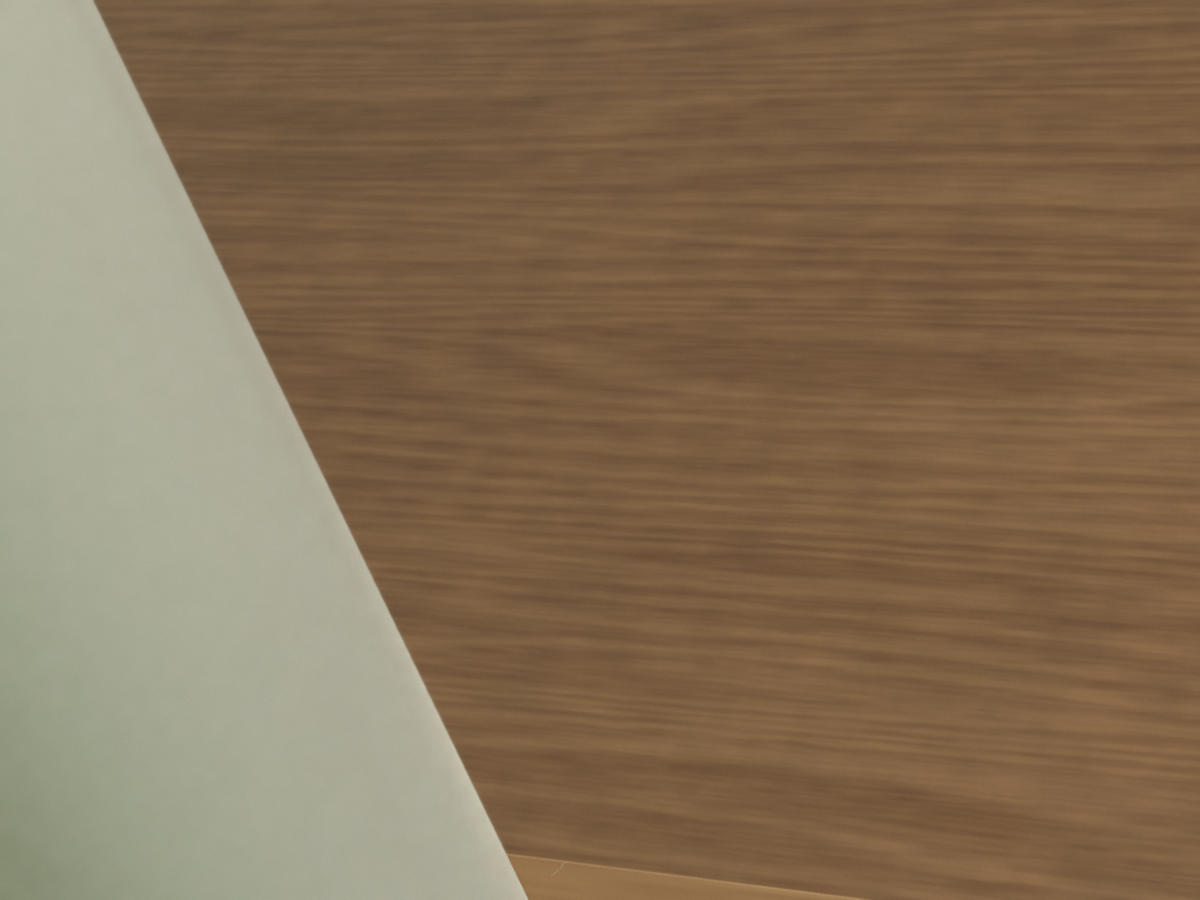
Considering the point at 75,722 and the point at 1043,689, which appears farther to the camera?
the point at 1043,689

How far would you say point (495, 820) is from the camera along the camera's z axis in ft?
6.717

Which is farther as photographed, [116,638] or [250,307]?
[250,307]

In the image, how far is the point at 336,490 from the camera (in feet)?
7.725

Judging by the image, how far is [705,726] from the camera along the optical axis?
2052mm

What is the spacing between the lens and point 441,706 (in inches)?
84.40

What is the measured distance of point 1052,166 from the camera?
2378 millimetres

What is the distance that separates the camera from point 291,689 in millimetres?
354

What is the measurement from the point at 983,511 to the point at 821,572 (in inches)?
4.67

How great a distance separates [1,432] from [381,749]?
0.248ft

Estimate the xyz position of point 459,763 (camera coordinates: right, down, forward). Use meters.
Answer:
(-0.018, 0.041, 0.403)

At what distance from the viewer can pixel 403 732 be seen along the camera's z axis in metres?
0.377

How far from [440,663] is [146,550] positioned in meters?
1.850

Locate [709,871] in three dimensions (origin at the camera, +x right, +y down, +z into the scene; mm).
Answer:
(69, 267, 1957)

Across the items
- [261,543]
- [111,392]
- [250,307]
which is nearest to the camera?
[111,392]

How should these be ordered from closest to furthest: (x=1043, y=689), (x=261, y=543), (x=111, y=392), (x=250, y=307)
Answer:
(x=111, y=392), (x=261, y=543), (x=1043, y=689), (x=250, y=307)

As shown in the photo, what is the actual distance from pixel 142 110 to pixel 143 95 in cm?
258.0

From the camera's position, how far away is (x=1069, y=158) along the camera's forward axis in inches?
93.65

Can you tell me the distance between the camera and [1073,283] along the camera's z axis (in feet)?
7.443

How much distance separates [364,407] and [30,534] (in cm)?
210.1

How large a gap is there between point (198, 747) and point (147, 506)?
1.26 inches

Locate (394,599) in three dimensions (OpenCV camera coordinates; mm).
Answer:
(-149, 108, 2242)

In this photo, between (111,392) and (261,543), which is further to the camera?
(261,543)
